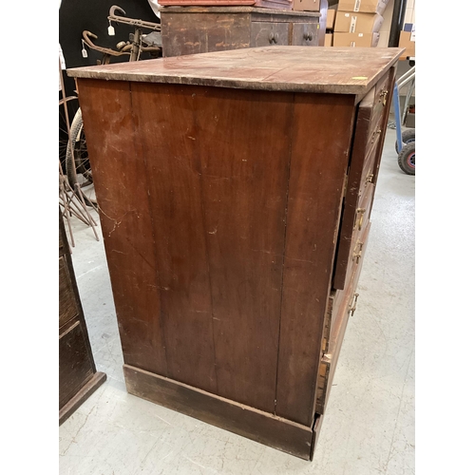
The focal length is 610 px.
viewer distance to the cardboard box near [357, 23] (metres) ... 4.89
